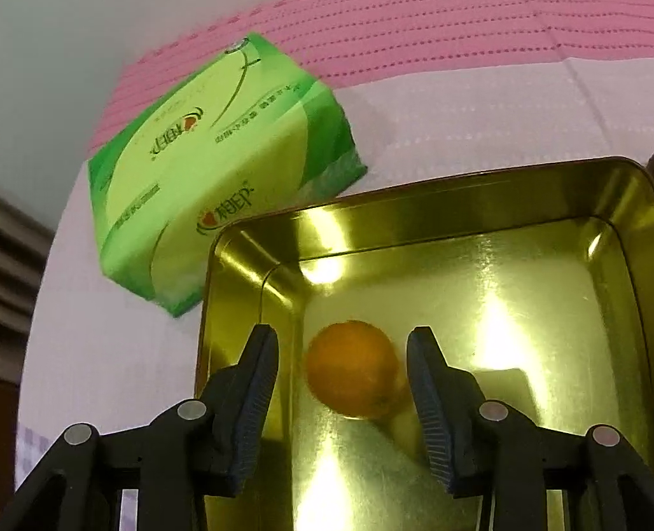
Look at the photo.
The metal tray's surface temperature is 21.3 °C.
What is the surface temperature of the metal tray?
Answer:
21.3 °C
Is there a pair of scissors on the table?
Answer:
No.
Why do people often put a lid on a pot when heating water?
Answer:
A lid keeps the heat in, so the water boils sooner.
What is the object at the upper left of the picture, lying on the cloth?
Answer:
A green soft plastic pack.
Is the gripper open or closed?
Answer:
It is open.
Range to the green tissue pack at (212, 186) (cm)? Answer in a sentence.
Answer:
From the viewpoint of this photo, the green tissue pack at (212, 186) is 15.8 centimeters away.
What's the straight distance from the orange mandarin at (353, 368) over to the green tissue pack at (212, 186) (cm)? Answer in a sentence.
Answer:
The orange mandarin at (353, 368) and the green tissue pack at (212, 186) sit about 9.3 centimeters from each other.
